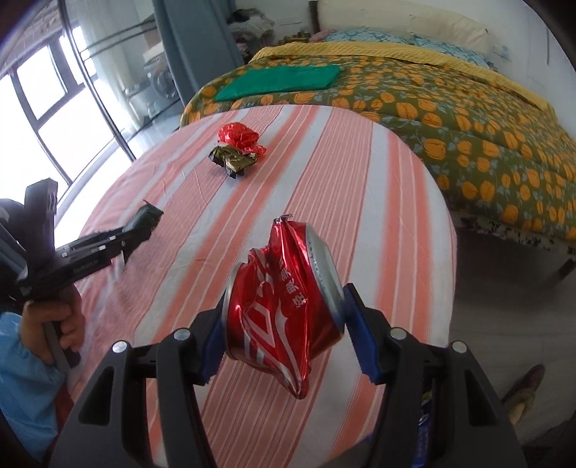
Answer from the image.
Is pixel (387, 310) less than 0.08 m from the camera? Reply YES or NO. NO
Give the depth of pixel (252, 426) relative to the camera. 12.8 cm
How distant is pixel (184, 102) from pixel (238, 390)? 194.7 cm
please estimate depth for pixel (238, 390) 14.8 cm
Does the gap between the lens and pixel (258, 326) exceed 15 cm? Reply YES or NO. NO
